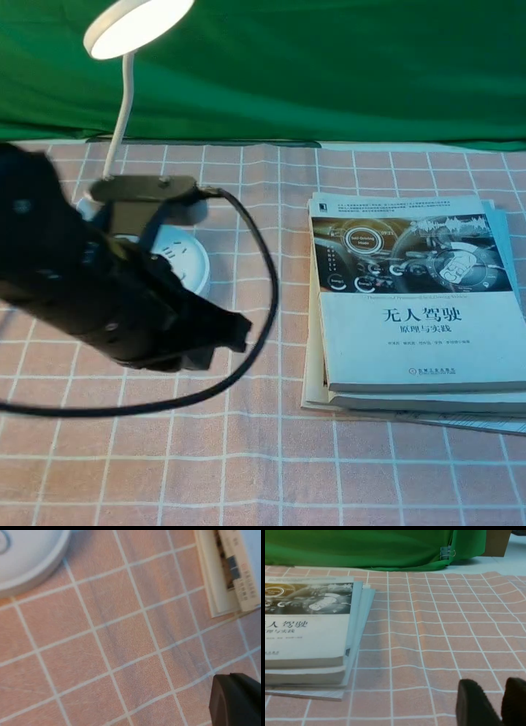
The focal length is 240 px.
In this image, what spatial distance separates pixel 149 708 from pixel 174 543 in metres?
0.152

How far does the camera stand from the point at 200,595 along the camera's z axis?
0.236m

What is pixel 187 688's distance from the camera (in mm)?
229

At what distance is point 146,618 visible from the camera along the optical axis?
0.221 meters

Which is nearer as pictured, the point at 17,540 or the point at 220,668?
the point at 17,540

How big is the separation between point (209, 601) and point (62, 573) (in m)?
0.137

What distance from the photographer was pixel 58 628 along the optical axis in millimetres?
201

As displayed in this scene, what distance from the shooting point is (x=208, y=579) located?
23.5 centimetres

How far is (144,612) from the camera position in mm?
221

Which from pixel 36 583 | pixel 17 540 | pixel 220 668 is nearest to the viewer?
pixel 17 540

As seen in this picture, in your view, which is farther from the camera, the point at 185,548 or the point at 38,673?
the point at 185,548

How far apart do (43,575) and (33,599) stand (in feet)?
0.077

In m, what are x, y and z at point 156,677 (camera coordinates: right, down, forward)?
(0.024, 0.045, 0.222)

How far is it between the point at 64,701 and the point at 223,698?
14.2 centimetres

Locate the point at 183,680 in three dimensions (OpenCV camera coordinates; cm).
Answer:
(5.0, 4.9, 22.8)

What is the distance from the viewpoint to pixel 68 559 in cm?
20.2

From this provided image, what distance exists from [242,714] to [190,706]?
15.1 centimetres

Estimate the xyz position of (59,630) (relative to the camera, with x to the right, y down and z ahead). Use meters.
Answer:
(-0.058, 0.002, 0.201)

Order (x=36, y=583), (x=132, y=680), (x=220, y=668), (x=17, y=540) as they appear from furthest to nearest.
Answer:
(x=220, y=668), (x=132, y=680), (x=36, y=583), (x=17, y=540)

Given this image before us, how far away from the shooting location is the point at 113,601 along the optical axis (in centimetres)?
21.3

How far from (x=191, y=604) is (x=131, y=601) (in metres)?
0.059

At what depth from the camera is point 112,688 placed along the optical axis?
0.695 feet

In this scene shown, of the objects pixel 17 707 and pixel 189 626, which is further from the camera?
pixel 189 626
